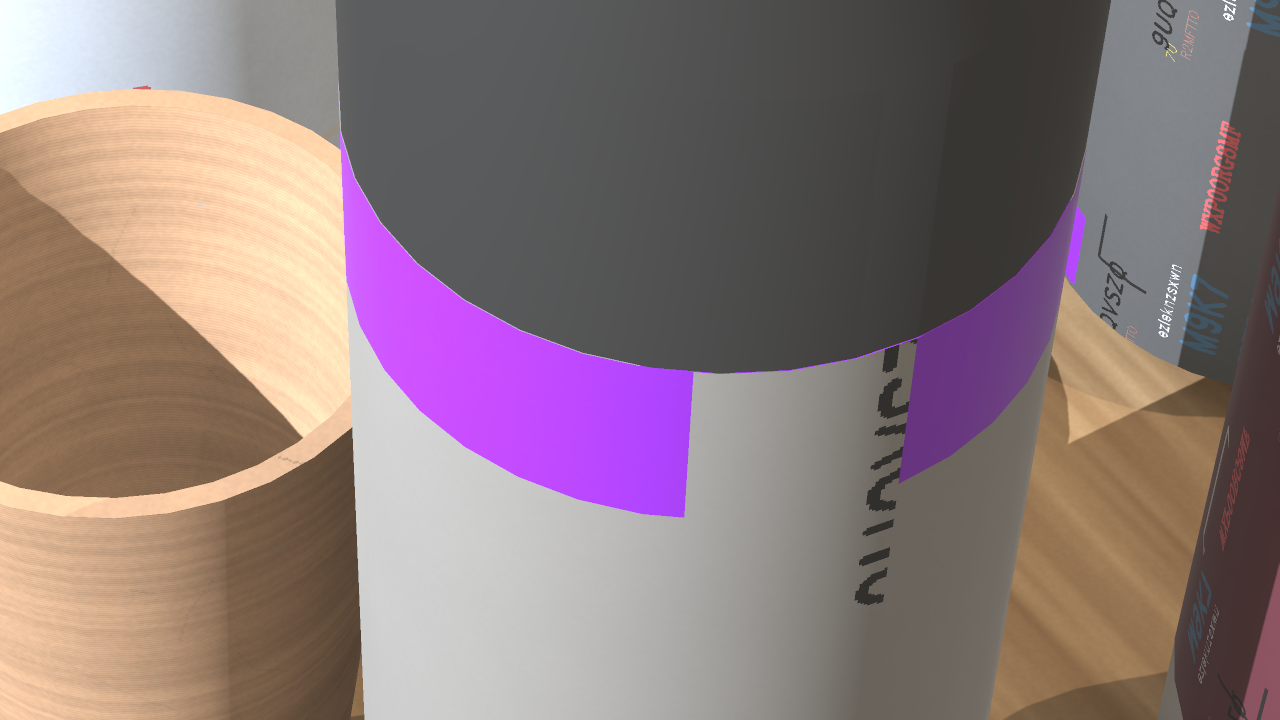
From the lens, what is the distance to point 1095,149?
531 mm

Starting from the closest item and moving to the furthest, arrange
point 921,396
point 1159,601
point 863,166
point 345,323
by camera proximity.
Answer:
point 863,166 < point 921,396 < point 345,323 < point 1159,601

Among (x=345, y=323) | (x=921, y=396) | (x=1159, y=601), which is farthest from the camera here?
(x=1159, y=601)

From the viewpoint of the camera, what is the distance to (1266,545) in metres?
0.418

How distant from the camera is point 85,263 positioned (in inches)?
18.62

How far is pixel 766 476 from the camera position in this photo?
35.7 cm

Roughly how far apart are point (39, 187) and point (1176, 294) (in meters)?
0.170

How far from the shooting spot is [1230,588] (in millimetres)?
431

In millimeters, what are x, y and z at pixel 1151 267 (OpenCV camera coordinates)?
(75, -14, 533)

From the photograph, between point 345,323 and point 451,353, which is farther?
point 345,323

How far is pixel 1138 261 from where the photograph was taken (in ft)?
1.751

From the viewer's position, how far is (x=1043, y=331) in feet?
1.226

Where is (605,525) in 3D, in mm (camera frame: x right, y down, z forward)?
(-3, 17, 365)

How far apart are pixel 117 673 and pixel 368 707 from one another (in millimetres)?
33

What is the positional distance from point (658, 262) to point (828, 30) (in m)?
0.030

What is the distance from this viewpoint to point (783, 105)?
320 millimetres

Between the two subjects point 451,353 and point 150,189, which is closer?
point 451,353

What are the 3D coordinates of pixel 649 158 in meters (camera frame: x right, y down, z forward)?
(0.001, -0.018, 0.325)

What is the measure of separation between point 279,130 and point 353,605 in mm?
61

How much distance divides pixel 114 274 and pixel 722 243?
0.162 m

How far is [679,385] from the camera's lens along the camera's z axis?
34.7 centimetres
